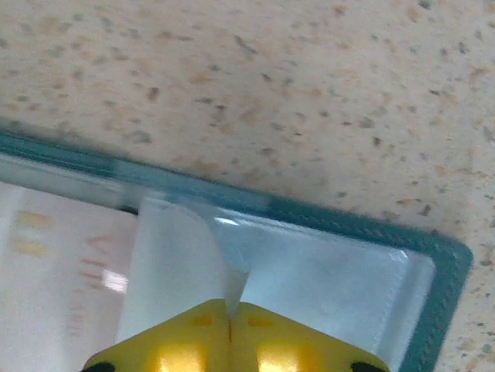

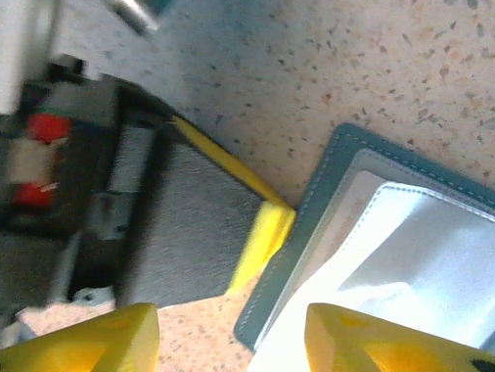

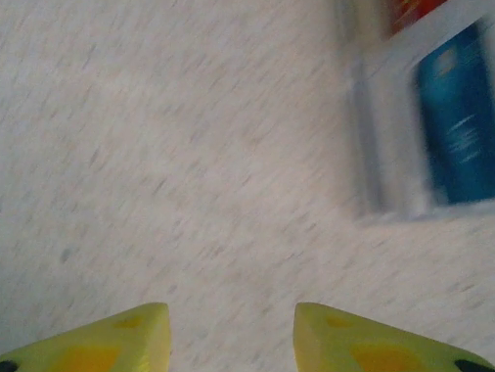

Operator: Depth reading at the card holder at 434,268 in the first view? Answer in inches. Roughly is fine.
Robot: 4
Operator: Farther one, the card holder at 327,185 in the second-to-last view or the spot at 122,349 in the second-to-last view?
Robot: card holder at 327,185 in the second-to-last view
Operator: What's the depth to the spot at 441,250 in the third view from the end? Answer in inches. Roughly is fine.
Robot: 4
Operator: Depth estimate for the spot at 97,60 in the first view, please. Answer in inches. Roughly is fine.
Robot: 4
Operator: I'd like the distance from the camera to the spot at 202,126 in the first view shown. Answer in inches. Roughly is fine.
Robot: 4
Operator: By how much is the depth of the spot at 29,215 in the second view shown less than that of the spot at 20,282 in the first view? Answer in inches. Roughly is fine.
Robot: 1
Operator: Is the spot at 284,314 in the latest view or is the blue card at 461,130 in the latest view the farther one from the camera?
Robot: spot at 284,314 in the latest view
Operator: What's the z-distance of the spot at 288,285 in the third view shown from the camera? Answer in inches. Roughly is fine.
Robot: 10
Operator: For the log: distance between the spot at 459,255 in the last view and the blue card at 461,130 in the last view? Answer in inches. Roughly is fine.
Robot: 3
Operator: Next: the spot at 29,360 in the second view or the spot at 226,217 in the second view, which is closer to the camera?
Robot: spot at 29,360 in the second view
